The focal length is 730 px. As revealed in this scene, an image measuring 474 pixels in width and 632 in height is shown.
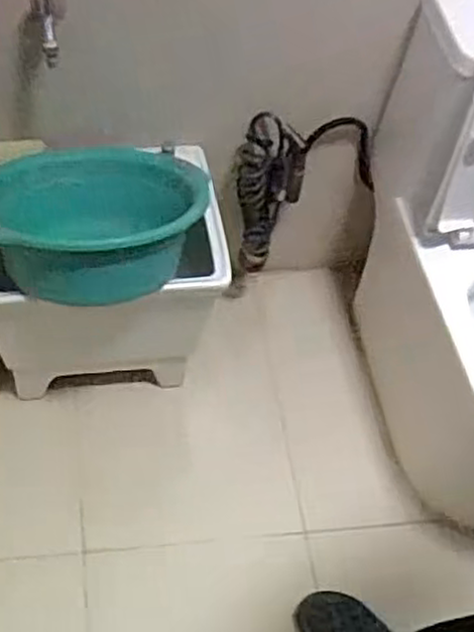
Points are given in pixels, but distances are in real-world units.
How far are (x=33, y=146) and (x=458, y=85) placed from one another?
623mm

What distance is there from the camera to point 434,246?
118.7 cm

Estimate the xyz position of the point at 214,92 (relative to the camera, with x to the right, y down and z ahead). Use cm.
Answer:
(-3.5, -32.6, 109.3)

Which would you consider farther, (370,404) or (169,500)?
(370,404)

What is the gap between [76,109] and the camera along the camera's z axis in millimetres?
1077

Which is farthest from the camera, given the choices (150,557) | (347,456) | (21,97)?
(347,456)

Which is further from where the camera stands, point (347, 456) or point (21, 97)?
point (347, 456)

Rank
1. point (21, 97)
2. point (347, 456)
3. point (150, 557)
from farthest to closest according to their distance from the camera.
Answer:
point (347, 456) → point (150, 557) → point (21, 97)

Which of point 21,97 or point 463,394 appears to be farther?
point 463,394

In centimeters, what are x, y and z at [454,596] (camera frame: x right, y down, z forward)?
(36.8, 48.0, 127.4)

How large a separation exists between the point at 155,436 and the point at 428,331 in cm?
56.4

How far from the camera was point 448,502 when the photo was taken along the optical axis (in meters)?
1.359

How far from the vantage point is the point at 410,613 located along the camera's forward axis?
126.8cm

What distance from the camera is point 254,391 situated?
4.719ft

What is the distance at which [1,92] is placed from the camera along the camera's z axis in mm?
1042

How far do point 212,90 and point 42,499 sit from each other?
2.440 ft

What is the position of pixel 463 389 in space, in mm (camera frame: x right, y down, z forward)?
(425, 142, 1437)

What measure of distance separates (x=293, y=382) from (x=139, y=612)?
520mm

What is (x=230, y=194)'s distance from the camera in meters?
1.299

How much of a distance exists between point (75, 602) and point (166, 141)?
79.8 cm

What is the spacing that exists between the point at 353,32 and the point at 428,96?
251 millimetres

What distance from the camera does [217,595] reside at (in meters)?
1.290

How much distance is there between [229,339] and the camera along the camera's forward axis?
4.776 feet
